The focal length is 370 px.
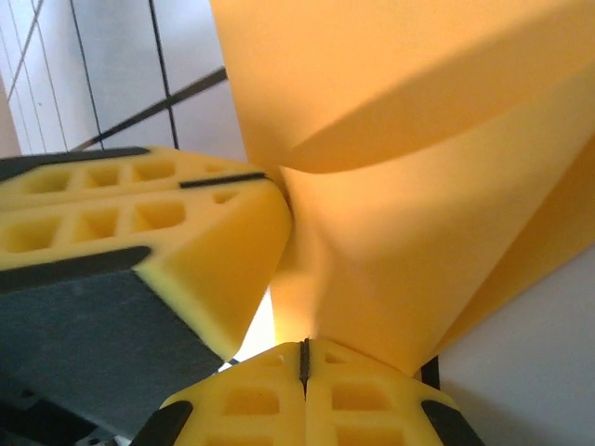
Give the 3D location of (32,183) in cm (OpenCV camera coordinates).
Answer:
(-6.2, -1.0, 8.5)

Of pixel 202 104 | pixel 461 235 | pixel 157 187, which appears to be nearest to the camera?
pixel 461 235

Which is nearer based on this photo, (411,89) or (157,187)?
(411,89)

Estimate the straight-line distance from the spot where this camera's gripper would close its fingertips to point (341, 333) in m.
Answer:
0.013

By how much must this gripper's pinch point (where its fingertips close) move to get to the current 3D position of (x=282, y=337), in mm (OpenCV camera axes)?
(-7, -1, 17)

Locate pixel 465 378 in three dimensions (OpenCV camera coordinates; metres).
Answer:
(0.032, 0.029, 0.069)

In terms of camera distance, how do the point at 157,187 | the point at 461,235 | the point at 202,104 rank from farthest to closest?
the point at 202,104 > the point at 157,187 > the point at 461,235

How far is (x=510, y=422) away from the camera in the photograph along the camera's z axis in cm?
6.4

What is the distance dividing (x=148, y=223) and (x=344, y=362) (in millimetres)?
51

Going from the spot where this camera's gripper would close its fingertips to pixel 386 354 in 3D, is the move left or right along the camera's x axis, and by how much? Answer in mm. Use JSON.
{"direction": "right", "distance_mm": 17}

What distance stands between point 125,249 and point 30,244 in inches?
0.91

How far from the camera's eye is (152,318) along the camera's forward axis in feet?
0.226

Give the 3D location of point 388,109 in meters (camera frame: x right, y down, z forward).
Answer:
(0.017, -0.021, 0.067)

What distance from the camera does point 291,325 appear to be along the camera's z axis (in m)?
0.105

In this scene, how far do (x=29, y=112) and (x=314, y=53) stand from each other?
429 mm

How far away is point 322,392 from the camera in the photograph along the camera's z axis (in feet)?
0.216

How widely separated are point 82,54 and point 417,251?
222 millimetres

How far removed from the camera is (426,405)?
6.1 centimetres

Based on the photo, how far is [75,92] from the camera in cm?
23.1

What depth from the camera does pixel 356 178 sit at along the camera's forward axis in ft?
0.240

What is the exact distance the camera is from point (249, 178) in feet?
0.293

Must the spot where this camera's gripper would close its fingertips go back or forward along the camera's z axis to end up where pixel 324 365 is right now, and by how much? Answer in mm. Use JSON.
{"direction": "back", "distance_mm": 17}

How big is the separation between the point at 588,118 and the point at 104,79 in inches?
7.99

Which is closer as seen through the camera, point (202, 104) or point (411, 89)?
point (411, 89)

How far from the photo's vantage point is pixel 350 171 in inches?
2.92

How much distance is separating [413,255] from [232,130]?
0.219 ft

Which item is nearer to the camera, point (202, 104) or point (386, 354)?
point (386, 354)
